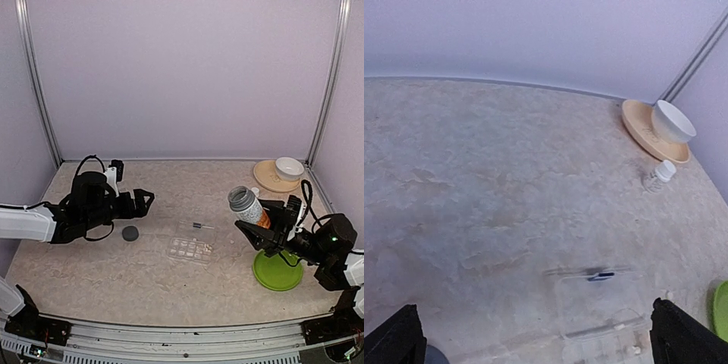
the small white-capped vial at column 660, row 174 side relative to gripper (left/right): right
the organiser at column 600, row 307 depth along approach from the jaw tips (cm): 13.0
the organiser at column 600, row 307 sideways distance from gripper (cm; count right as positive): 7.6
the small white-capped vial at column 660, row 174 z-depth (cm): 42.6
